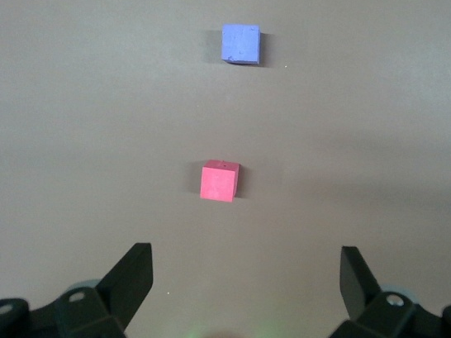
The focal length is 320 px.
Check whether the purple-blue cube located at (241, 40) sits less than 0.6 metres away from the jaw tips. Yes or no?
yes
Tell me which way, left or right, the TCP should go for the red-pink cube located at (219, 173).
left
Estimate how much forward motion is left before the fingertips draw even with the red-pink cube located at (219, 173).
about 0.410 metres
